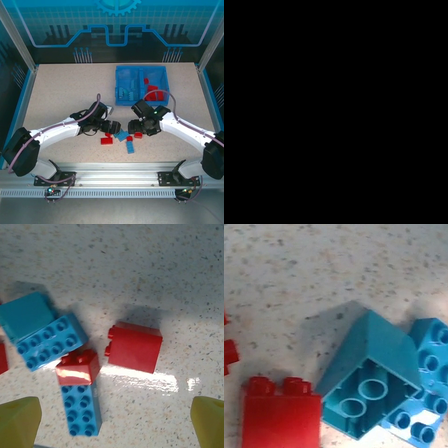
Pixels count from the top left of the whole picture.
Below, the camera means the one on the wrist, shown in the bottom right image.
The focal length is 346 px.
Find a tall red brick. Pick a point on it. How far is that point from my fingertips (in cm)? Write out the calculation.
Where the fingertips would meet: at (359, 444), depth ≈ 9.3 cm
Tall red brick: at (280, 435), depth ≈ 13.8 cm
Ahead = object depth − fingertip depth = 13.8 − 9.3 = 4.5 cm
Right of the fingertips ≈ -3.1 cm
Down from the fingertips ≈ 1.3 cm
Total distance = √(ahead² + right² + down²) = √(4.5² + (-3.1)² + 1.3²) = 5.6 cm
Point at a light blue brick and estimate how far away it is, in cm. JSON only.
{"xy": [369, 375], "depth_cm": 15.6}
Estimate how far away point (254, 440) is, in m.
0.135
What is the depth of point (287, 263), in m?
0.175
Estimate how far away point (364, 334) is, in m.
0.162
